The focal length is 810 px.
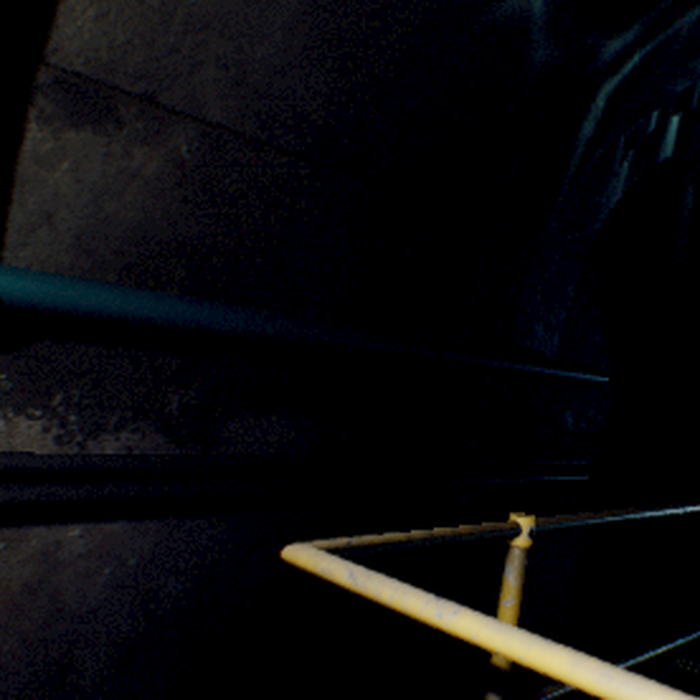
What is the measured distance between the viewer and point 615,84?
12.1 feet

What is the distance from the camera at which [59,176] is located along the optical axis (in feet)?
8.41

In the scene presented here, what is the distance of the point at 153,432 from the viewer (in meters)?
2.87

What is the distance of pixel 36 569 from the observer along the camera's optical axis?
267 cm

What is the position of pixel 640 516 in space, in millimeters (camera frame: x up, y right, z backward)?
(-518, 902, -2348)

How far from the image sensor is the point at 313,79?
2.94 metres

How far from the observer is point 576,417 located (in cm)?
526

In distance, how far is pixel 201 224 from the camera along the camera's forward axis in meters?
2.86

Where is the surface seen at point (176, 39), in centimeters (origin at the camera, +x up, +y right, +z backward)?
(89, -47, -263)

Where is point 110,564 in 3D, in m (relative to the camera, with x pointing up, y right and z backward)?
(-0.73, -0.76, -2.82)

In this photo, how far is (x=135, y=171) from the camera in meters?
2.69

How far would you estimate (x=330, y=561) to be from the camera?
1431mm
